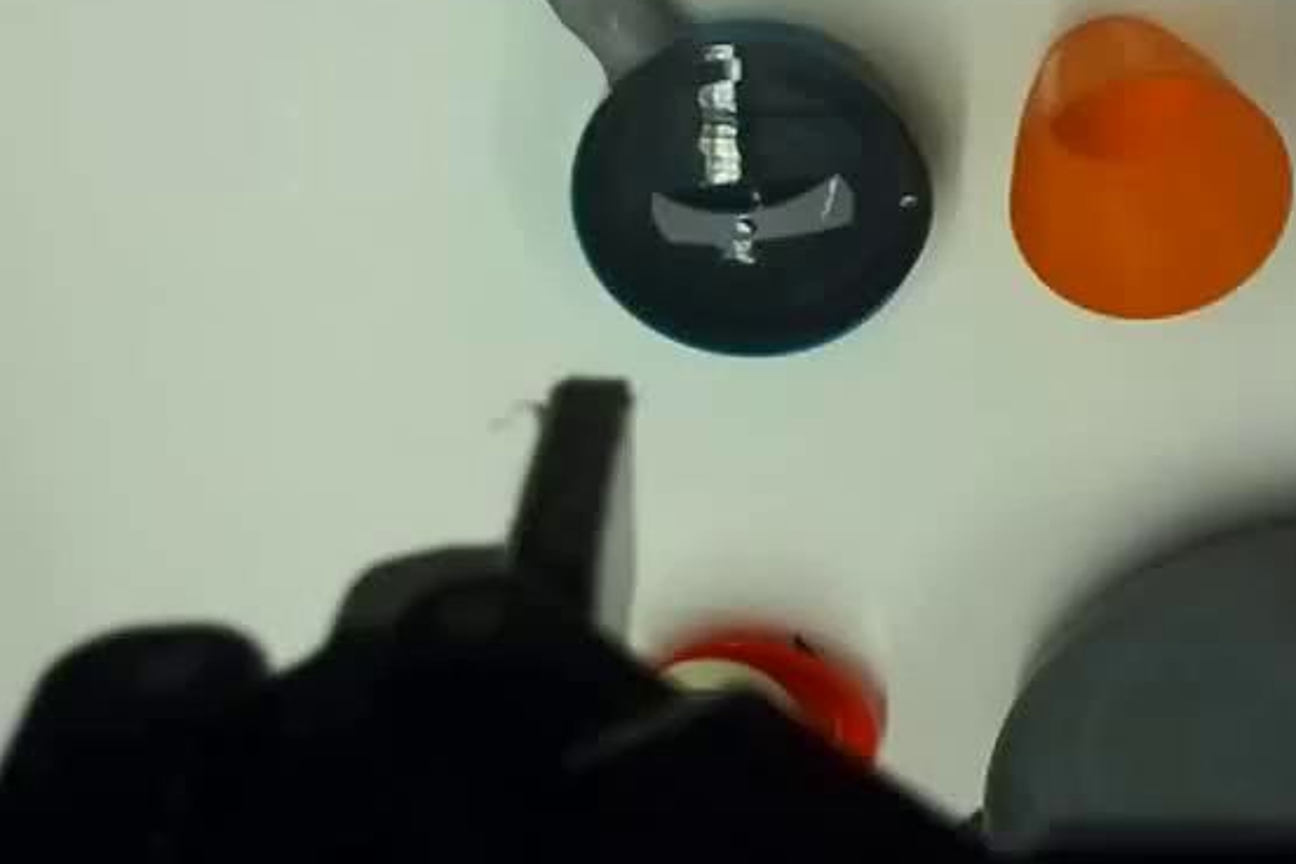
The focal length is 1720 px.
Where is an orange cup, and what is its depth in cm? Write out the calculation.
Position in the image: (1151, 172)
Opposite edges: (1036, 79), (1238, 281)
Span in the image = sqrt((1238 - 1036)**2 + (281 - 79)**2) = 286 px
True span ~ 8.5 cm
Distance = focal length * true span / span in the image = 1720 * 8.5 / 286 = 51.1 cm
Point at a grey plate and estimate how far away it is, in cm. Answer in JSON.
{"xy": [1203, 712], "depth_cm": 67.1}
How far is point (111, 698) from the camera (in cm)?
10.5
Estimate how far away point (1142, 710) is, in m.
0.670
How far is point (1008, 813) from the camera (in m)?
0.679
